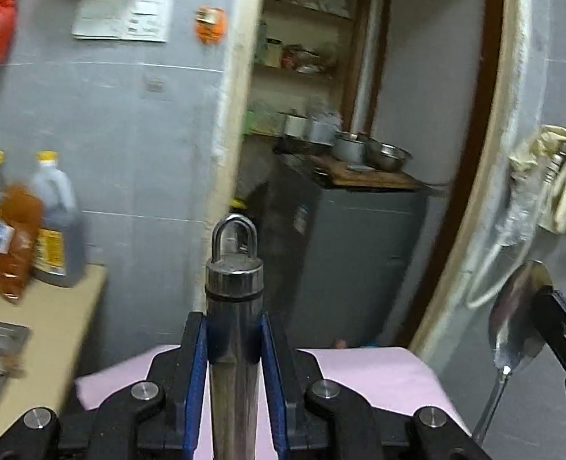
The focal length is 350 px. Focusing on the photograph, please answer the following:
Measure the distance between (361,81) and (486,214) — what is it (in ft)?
4.11

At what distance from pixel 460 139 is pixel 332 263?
2.186 feet

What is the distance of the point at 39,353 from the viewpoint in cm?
41.8

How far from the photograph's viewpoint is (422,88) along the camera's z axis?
54.46 inches

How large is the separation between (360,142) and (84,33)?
1.15 meters

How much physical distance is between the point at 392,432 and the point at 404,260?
1.40m

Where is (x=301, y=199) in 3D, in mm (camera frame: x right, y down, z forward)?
(67, -109, 1281)

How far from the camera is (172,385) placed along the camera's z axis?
0.260 feet

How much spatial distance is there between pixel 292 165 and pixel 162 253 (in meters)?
0.82

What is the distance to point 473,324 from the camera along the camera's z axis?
3.300 feet

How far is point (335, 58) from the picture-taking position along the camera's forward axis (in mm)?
1909

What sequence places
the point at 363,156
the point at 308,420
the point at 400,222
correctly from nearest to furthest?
the point at 308,420 → the point at 400,222 → the point at 363,156

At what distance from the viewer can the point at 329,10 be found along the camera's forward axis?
1711 mm

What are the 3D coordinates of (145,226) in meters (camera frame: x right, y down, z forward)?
(-0.277, -0.008, 0.679)

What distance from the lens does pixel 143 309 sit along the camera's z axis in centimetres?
75.5

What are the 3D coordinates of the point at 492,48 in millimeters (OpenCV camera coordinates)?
(618, -507, 784)

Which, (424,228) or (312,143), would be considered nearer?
(424,228)

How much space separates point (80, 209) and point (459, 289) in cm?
102.8

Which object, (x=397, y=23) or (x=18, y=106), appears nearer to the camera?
(x=18, y=106)

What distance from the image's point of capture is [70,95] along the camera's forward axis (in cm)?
53.5

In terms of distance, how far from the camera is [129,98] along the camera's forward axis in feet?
1.87

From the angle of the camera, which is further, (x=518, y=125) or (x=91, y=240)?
(x=518, y=125)

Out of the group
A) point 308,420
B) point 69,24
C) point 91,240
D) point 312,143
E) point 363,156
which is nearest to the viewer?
point 308,420
